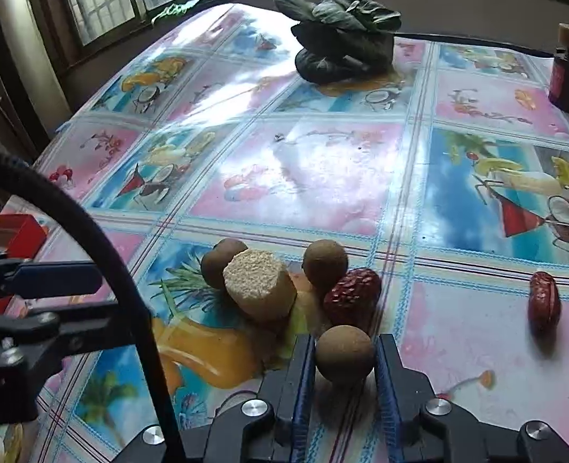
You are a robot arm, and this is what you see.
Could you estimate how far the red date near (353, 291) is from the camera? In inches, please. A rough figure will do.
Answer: The camera is 5 inches from the red date near (353, 291).
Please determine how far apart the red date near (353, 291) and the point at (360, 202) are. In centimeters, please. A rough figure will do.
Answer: Just about 7 centimeters.
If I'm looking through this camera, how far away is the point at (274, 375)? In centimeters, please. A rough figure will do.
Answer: 10 centimeters from the camera.
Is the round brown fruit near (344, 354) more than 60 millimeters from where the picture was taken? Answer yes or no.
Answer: yes
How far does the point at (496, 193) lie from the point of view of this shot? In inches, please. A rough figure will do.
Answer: The depth is 7 inches.
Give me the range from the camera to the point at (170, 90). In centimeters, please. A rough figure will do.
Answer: Approximately 40 centimeters.
